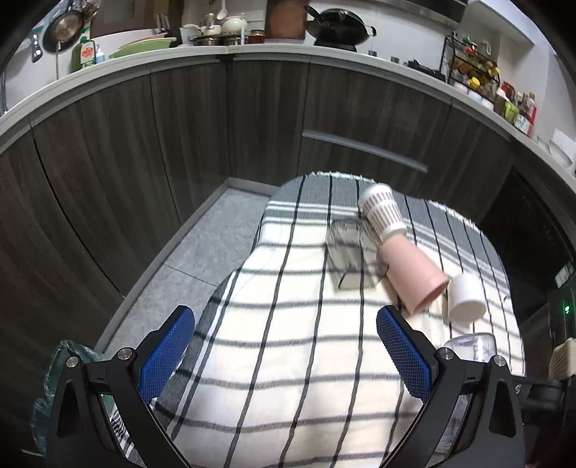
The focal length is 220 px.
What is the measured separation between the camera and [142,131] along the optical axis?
51.6cm

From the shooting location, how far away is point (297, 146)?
96.2 cm

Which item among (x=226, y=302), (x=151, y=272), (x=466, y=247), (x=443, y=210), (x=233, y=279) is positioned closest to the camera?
(x=226, y=302)

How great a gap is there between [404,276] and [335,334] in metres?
0.120

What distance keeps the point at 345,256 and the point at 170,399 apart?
0.309m

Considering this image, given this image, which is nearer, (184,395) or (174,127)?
(184,395)

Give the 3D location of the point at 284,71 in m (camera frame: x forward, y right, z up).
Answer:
(0.712, -0.003, 0.720)

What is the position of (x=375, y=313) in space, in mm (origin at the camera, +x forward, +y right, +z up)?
(277, 124, -95)

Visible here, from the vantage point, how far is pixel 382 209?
35.4 cm

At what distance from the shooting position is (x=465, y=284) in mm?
249

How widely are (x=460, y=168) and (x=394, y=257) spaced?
863 mm

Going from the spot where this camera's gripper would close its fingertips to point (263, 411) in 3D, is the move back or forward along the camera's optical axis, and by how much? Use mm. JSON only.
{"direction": "forward", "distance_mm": 51}

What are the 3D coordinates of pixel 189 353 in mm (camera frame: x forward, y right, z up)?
(217, -111, -127)

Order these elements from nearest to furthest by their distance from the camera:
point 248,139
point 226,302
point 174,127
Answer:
point 226,302
point 174,127
point 248,139

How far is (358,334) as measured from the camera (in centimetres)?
25.4

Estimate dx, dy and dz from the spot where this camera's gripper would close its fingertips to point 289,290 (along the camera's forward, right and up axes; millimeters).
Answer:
(163, 6, -27)

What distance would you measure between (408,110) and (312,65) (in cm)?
42.6

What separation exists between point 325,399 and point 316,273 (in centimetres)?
17.5

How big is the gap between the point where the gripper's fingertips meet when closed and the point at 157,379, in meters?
0.085

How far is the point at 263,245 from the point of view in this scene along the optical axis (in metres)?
0.345

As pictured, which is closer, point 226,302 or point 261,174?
point 226,302

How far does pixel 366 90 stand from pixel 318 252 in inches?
29.77

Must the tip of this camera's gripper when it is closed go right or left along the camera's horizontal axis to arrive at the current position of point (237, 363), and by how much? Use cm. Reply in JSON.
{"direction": "left", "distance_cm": 5.4}

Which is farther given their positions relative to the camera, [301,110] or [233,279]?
[301,110]

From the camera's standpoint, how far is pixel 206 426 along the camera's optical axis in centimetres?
15.9

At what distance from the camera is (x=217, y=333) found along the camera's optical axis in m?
0.241

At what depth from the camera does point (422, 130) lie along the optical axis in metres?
0.704
